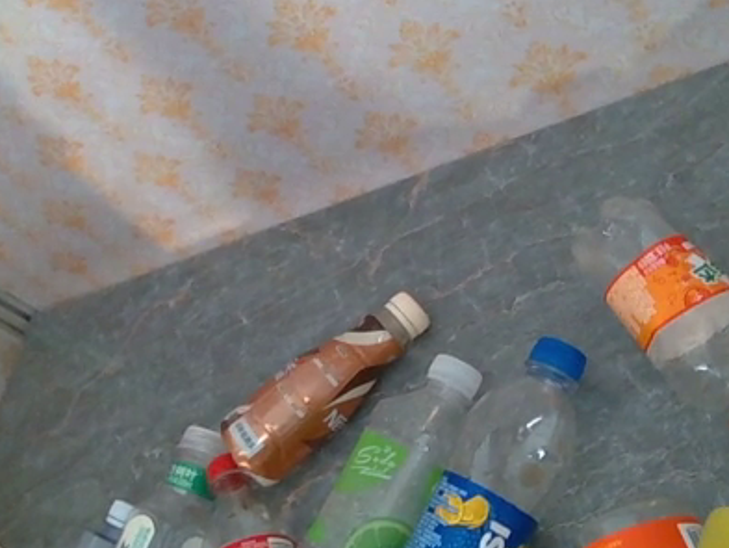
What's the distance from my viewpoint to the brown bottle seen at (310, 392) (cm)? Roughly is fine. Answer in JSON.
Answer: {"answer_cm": 49}
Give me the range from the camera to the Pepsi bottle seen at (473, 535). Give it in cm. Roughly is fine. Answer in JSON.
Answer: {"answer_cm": 37}
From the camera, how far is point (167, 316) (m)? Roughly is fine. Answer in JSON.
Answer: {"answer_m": 0.72}
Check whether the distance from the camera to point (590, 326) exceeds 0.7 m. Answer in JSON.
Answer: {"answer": false}
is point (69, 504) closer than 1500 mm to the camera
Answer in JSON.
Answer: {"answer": true}
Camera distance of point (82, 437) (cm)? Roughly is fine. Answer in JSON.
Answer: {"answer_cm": 69}
